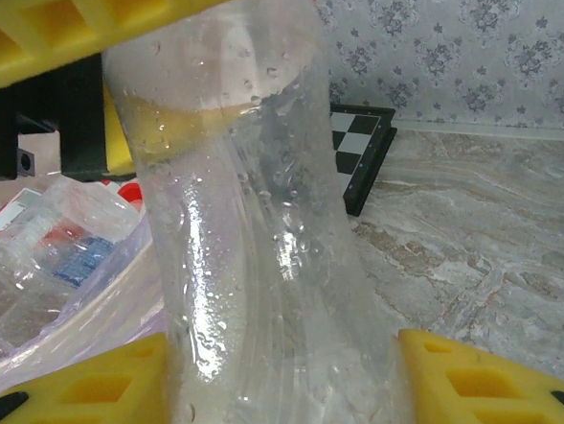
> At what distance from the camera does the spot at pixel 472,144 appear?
542 millimeters.
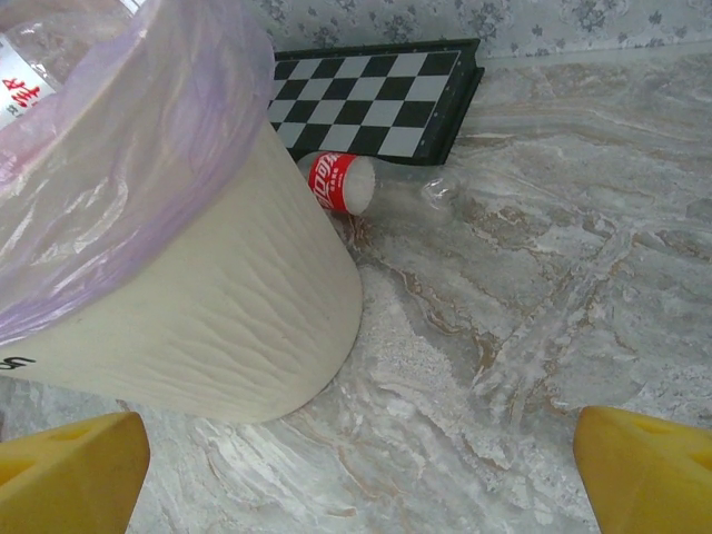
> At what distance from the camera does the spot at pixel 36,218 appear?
159 millimeters.
